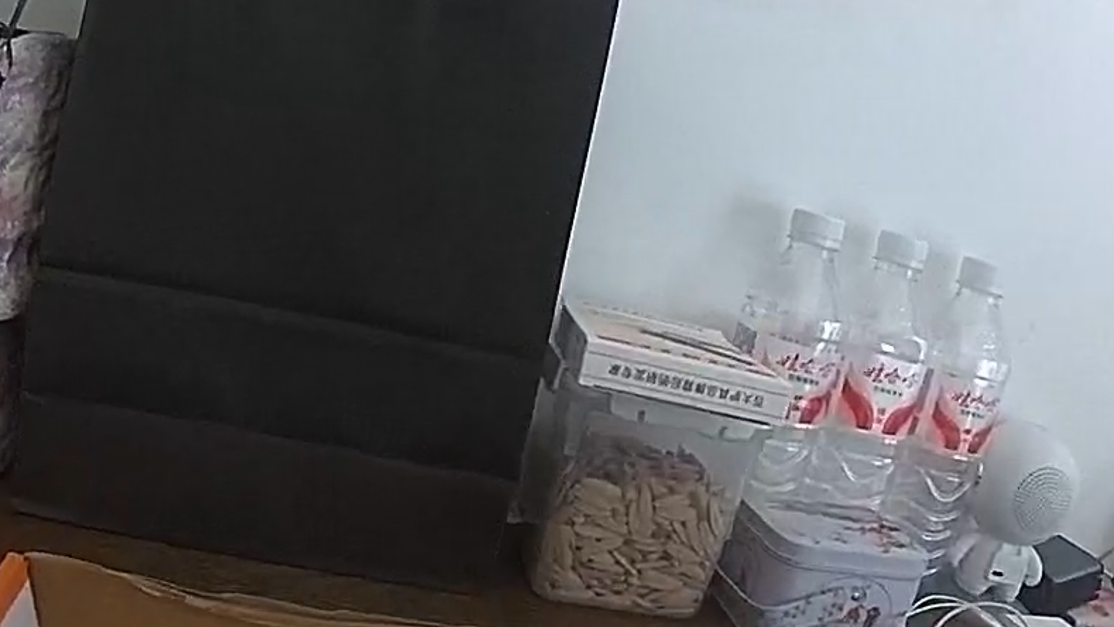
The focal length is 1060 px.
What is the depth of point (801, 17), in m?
0.575
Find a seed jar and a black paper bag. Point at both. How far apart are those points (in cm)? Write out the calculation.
Seed jar: at (637, 513), depth: about 53.0 cm
Black paper bag: at (319, 216), depth: about 49.3 cm
Gap in the image plane: about 21.4 cm
Depth gap = 53.0 - 49.3 = 3.7 cm
Total distance = sqrt(gap in the image plane^2 + depth gap^2) = sqrt(21.4^2 + 3.7^2) = 21.7 cm
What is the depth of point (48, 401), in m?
0.512
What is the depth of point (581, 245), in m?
0.613
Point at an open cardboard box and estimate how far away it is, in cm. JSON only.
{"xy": [192, 626], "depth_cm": 34.4}
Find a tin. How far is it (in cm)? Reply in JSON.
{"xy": [821, 576], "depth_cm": 52.9}
